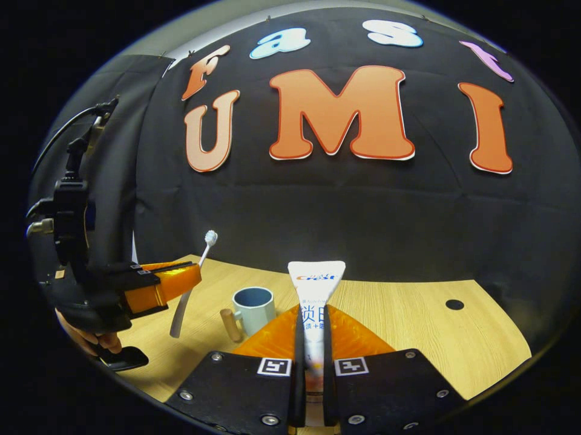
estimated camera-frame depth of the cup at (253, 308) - 26.9 cm
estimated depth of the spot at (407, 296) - 38.3 cm
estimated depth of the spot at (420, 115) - 31.3 cm
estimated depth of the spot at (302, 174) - 47.9 cm
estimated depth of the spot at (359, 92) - 35.4 cm
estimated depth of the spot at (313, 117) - 42.0 cm
